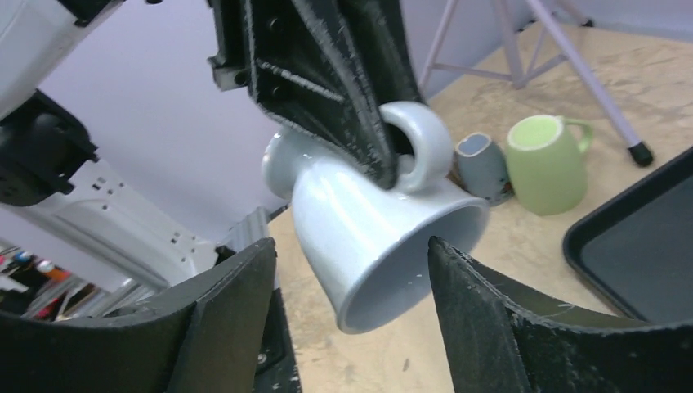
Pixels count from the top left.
### Which way, left or right in the camera's view, would the light green mug at column 544, row 151 move if kicked on the side turned toward the white mug at column 367, row 225?
right

### From the camera's view, does putting your hand on the left side of the white mug at column 367, row 225 and pushing move the white mug at column 367, row 225 toward the light green mug at column 544, row 151?
yes

### Suppose the image were accidentally flipped left-to-right. On which side of centre would the blue-grey mug at column 482, row 171 then be, right or left?
left

### From the camera's view, which way would the blue-grey mug at column 482, row 171 have to be slid to move it away from the gripper, right or left?
right

